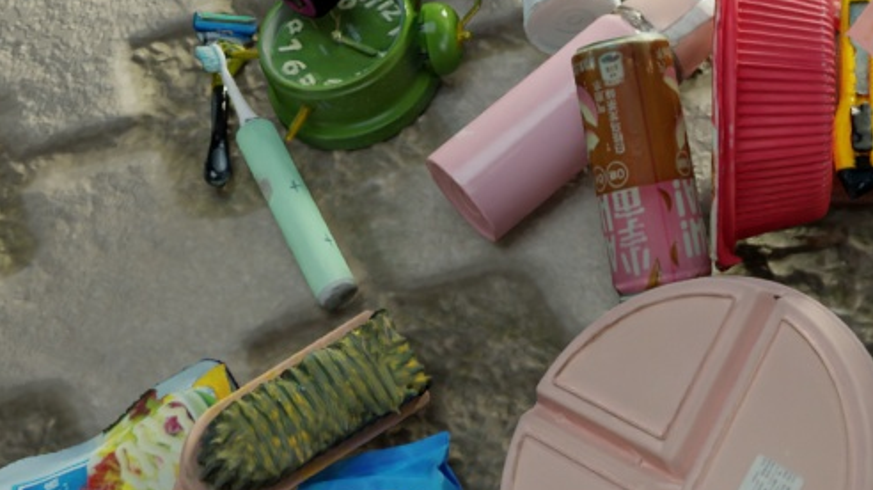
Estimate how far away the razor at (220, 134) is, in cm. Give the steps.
Edges: (221, 12), (221, 190)
Real size parallel to the image plane ~ 11.8 cm
Apparent size = 190 - 12 = 178 px
Focal length ~ 1630 px
Depth = focal length * real size / apparent size = 1630 * 11.8 / 178 = 108.1 cm
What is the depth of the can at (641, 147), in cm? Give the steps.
Edges: (615, 38), (663, 284)
Real size parallel to the image plane ~ 14.2 cm
Apparent size = sqrt((663 - 615)**2 + (284 - 38)**2) = 251 px
Depth = focal length * real size / apparent size = 1630 * 14.2 / 251 = 92.2 cm
